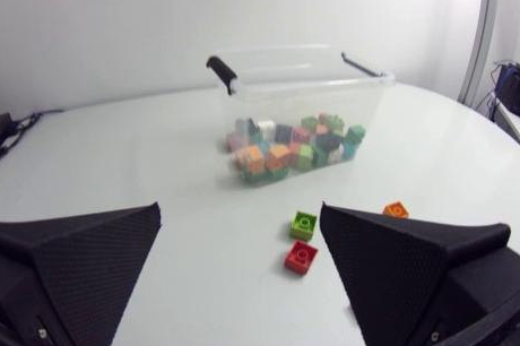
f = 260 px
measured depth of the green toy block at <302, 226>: 13 in
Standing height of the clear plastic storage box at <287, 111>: 7 in
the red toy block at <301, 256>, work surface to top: 1 in
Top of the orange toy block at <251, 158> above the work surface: 3 in
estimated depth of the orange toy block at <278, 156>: 15 in
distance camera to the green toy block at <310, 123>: 14 in
